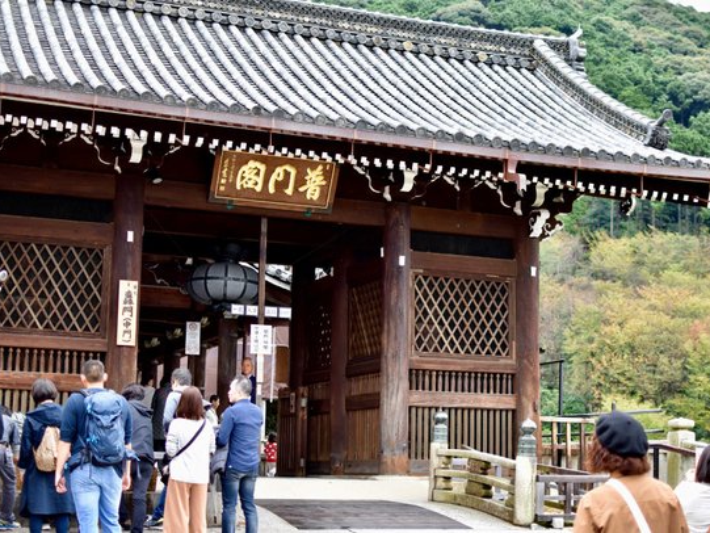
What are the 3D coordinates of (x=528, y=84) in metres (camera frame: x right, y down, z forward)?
(3.00, -3.14, 20.30)

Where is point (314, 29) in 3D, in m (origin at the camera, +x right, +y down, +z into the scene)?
(-0.69, -4.01, 19.95)

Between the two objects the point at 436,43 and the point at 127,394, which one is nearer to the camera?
the point at 127,394

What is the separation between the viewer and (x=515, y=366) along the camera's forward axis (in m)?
17.2

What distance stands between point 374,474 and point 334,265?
3844 mm

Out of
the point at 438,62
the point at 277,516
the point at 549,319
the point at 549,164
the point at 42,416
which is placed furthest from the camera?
the point at 549,319

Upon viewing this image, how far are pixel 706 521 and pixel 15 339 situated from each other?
1074 cm

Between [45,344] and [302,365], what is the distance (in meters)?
6.12

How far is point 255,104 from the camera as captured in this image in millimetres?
14991

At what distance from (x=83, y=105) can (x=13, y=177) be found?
2.00 meters

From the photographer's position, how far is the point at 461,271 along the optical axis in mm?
17149

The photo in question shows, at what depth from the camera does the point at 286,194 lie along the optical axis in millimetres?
15908

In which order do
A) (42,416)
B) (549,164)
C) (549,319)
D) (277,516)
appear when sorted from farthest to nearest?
(549,319) > (549,164) > (277,516) > (42,416)

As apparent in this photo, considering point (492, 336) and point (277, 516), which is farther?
point (492, 336)

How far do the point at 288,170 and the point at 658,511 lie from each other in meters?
11.4

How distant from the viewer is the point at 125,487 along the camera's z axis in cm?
989

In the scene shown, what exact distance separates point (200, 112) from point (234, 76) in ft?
9.78

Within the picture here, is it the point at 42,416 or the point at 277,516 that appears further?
the point at 277,516

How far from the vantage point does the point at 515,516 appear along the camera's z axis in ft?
42.2

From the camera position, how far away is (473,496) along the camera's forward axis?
45.9 feet

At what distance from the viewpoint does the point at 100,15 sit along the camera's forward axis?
60.7 feet

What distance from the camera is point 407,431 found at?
647 inches

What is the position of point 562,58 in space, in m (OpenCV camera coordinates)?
(3.77, -3.78, 21.35)
